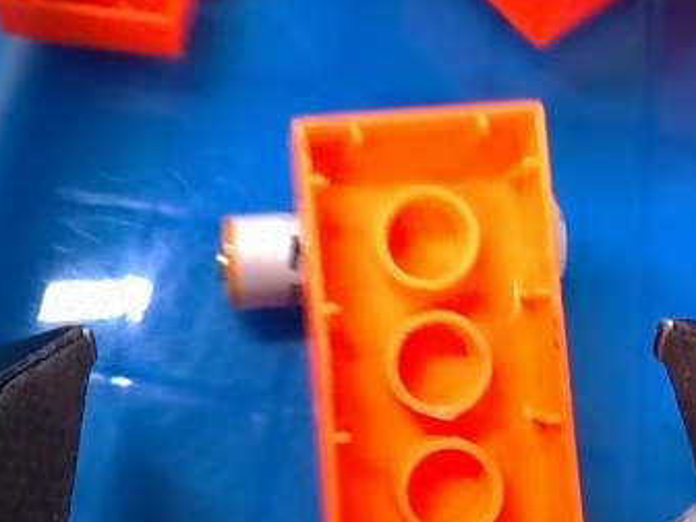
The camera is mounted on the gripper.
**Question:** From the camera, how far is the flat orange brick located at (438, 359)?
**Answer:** Approximately 10.6 cm.

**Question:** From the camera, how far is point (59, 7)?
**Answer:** Approximately 12.4 cm.

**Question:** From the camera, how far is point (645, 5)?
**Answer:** Approximately 15.3 cm.

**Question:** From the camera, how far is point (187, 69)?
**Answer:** Approximately 14.0 cm.

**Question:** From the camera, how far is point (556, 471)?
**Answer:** Approximately 10.3 cm.

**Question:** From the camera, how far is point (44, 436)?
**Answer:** Approximately 8.3 cm.

